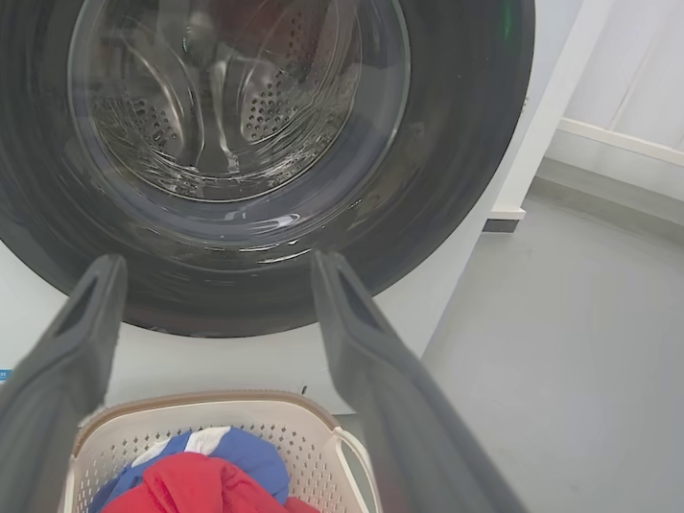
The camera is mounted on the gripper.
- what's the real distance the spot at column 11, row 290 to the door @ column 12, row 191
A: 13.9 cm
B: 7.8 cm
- A
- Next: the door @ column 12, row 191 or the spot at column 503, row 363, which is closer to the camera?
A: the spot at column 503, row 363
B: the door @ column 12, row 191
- B
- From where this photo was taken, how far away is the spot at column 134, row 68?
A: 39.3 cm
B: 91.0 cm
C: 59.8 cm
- A
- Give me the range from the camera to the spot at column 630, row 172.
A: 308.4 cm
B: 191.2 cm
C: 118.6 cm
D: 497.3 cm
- B
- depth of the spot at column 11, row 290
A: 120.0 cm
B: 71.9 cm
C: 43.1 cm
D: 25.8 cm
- C
